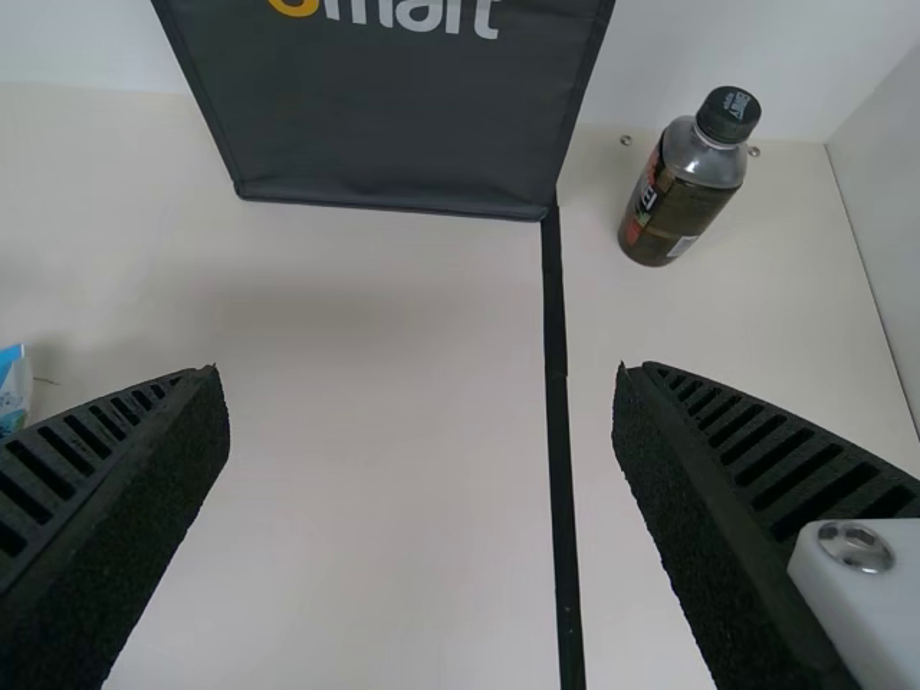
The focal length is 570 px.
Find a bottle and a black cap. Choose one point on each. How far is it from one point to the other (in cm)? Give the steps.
Bottle: at (697, 164), depth ≈ 42.4 cm
Black cap: at (729, 114), depth ≈ 39.6 cm
Difference across the image ≈ 2.9 cm
Depth difference = 42.4 - 39.6 = 2.8 cm
Total distance = √(difference across the image² + depth difference²) = √(2.9² + 2.8²) = 4.0 cm
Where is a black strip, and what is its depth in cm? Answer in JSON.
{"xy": [551, 236], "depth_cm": 53.7}
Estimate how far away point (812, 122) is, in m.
0.596
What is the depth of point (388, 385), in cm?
46.0
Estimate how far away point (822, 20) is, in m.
0.499
